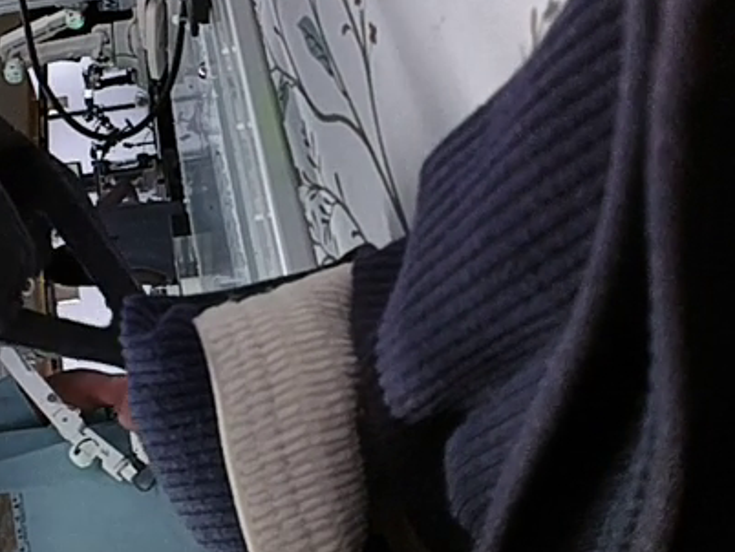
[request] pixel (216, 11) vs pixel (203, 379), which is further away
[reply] pixel (216, 11)
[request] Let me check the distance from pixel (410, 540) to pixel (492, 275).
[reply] 4.1 cm
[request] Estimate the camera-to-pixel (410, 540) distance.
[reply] 7.9 cm
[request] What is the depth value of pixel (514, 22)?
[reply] 6.8 cm
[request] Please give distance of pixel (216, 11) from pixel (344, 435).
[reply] 26.7 cm
